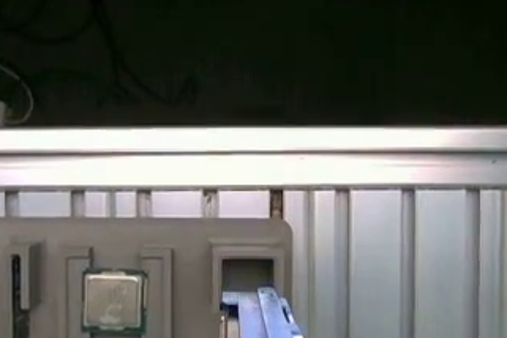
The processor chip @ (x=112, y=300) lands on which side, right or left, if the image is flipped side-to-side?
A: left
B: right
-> B: right
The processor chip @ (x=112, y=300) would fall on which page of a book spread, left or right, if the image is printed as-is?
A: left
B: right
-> A: left
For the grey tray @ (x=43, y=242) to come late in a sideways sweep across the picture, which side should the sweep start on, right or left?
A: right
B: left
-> A: right
